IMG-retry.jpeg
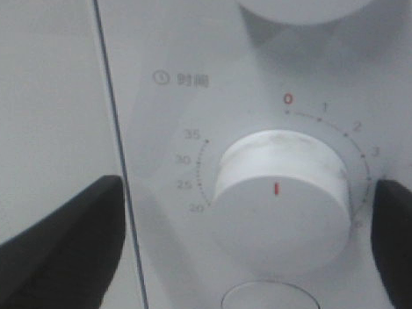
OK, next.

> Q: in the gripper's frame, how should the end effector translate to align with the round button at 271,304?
Right 0.006 m, down 0.050 m
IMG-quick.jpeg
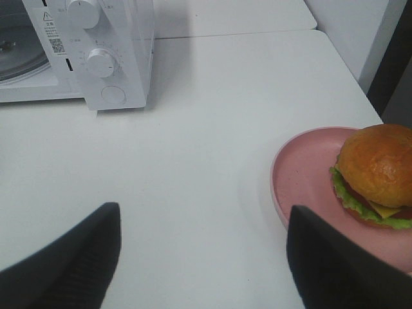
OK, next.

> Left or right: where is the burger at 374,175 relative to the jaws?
Right
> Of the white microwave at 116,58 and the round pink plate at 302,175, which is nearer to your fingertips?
The round pink plate
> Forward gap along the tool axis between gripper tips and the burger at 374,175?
~0.198 m
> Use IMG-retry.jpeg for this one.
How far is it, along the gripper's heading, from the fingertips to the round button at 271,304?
~0.016 m
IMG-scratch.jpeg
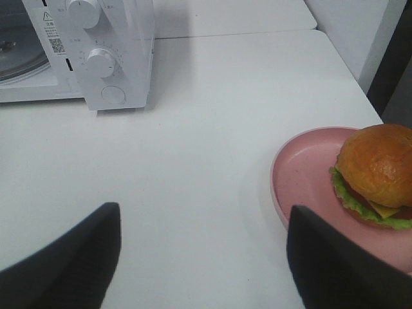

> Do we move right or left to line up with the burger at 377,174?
Right
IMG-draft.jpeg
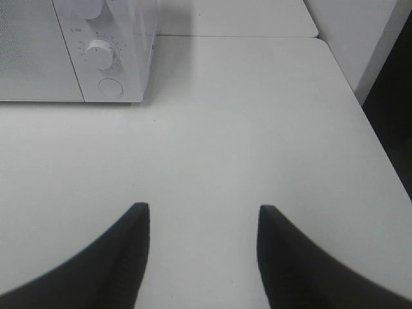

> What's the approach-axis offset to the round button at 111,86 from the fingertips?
~0.383 m
